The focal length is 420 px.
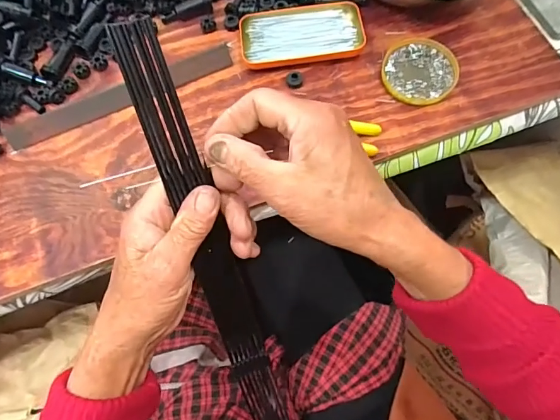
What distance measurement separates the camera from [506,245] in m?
0.66

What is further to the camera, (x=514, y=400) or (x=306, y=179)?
(x=514, y=400)

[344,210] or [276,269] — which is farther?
[276,269]

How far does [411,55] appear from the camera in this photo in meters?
0.49

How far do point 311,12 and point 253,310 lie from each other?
414mm

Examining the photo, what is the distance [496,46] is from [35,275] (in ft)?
1.90

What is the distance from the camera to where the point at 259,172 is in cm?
24.5

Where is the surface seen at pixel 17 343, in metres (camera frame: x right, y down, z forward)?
(-0.448, 0.228, 0.722)

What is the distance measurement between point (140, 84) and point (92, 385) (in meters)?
0.19

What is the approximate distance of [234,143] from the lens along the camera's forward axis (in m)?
0.26

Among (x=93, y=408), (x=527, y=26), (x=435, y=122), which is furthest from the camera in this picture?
(x=527, y=26)

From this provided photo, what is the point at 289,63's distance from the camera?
0.50 metres

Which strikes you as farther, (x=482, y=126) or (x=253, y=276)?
(x=253, y=276)

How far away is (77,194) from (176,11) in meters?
0.26

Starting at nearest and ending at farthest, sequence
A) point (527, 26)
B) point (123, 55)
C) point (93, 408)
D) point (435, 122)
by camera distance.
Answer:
1. point (123, 55)
2. point (93, 408)
3. point (435, 122)
4. point (527, 26)

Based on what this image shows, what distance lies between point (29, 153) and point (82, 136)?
61 mm

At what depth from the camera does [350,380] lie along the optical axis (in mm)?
490

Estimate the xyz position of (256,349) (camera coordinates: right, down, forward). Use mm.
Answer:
(-21, 128, 387)

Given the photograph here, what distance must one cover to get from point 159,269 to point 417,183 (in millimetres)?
989

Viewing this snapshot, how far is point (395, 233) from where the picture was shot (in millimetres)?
242

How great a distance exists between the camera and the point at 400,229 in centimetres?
24.3

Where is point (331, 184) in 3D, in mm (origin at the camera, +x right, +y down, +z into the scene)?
(29, -15, 234)

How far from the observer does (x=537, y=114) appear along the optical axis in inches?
19.53
